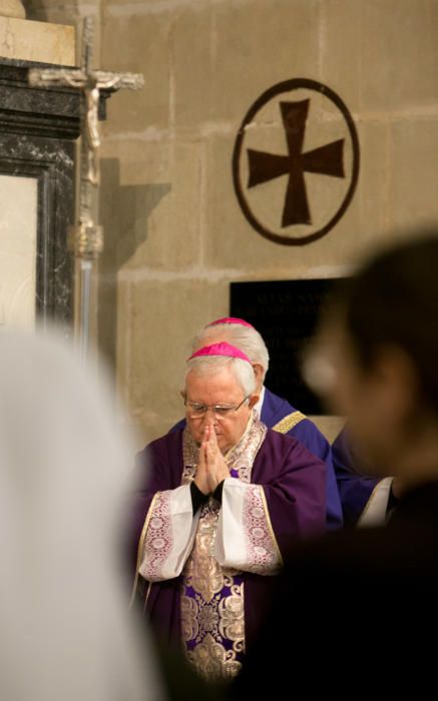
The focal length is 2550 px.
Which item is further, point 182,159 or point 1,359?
point 182,159

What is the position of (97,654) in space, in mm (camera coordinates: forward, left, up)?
(2199, 104, -262)

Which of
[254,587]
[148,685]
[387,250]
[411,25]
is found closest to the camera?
[148,685]

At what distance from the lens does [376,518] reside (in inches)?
382

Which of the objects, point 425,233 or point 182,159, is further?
point 182,159

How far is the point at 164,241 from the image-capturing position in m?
16.1

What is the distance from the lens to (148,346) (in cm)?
1616

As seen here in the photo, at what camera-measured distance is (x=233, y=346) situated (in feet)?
32.7

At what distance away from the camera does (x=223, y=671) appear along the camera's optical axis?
895cm

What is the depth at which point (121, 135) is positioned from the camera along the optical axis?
53.9ft

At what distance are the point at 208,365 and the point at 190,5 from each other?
22.6ft

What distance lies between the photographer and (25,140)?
13.4 meters

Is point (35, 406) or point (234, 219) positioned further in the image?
point (234, 219)

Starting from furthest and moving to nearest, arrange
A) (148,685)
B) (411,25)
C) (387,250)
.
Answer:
(411,25) > (387,250) > (148,685)

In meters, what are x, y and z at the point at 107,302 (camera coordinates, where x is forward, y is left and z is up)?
(16.45, 0.72, 0.31)

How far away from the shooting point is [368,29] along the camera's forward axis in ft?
48.7

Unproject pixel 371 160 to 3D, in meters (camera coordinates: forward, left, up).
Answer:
(14.73, -0.88, 1.10)

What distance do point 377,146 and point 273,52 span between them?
1.12m

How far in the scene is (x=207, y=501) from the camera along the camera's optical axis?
9.50 m

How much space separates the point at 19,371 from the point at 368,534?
35.6 inches

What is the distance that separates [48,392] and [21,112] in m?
11.2

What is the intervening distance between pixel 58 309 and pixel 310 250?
6.50 feet

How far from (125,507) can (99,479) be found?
0.29m
